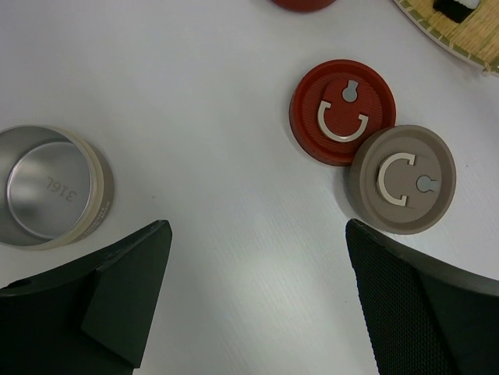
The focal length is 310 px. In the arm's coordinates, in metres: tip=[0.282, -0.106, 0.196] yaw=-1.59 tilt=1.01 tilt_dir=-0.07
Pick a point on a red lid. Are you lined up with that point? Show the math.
Red lid: pixel (341, 101)
Where the gripper would land if lowered straight down: (246, 228)
Error right in the picture ~ 0.103 m
Error up in the picture ~ 0.136 m
Picture right, in the arm's axes = (cos(yaw), sin(yaw)) = (cos(-1.59), sin(-1.59)) = (-0.019, -1.000)
Picture up, in the arm's axes = (-sin(yaw), cos(yaw)) = (1.000, -0.019)
Move = error right * picture right + error up * picture up = 0.103 * (-0.019, -1.000) + 0.136 * (1.000, -0.019) = (0.134, -0.106) m
Goal = tip + move = (0.282, -0.106) + (0.134, -0.106) = (0.416, -0.212) m
Length of the move = sqrt(0.134**2 + (-0.106)**2) = 0.171 m
Lined up (within 0.02 m)? 0.171 >= 0.02, so no
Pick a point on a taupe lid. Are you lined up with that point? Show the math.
Taupe lid: pixel (402, 172)
Where the gripper would land if lowered straight down: (246, 228)
Error right in the picture ~ 0.162 m
Error up in the picture ~ 0.057 m
Picture right, in the arm's axes = (cos(yaw), sin(yaw)) = (cos(-1.59), sin(-1.59)) = (-0.019, -1.000)
Picture up, in the arm's axes = (-sin(yaw), cos(yaw)) = (1.000, -0.019)
Move = error right * picture right + error up * picture up = 0.162 * (-0.019, -1.000) + 0.057 * (1.000, -0.019) = (0.054, -0.163) m
Goal = tip + move = (0.282, -0.106) + (0.054, -0.163) = (0.336, -0.269) m
Length of the move = sqrt(0.054**2 + (-0.163)**2) = 0.172 m
Lined up (within 0.02 m)? 0.172 >= 0.02, so no
